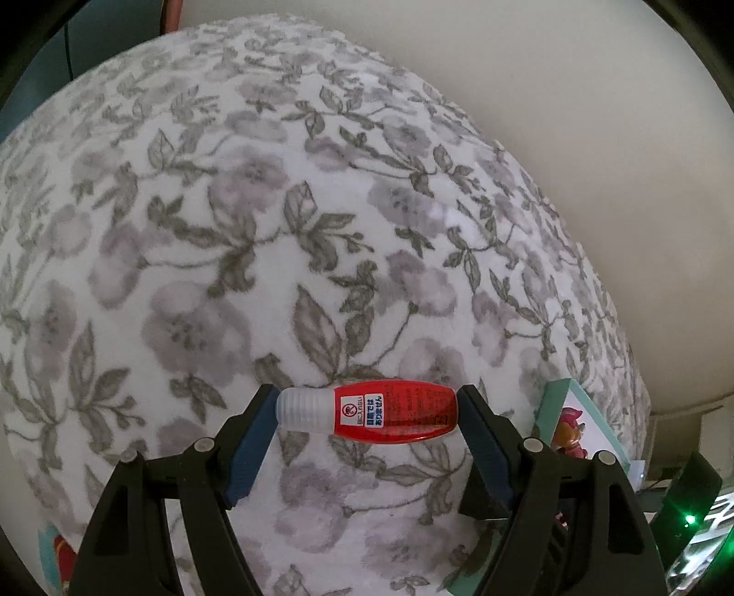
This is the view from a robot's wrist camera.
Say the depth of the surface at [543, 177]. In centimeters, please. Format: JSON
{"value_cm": 36.2}
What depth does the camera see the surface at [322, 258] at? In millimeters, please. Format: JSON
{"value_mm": 188}
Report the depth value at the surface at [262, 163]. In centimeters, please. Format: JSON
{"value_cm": 19.0}
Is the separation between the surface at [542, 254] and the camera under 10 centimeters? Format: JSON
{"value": false}
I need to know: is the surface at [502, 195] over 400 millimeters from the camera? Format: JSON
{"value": false}
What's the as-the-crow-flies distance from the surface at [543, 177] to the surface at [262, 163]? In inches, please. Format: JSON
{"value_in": 16.9}
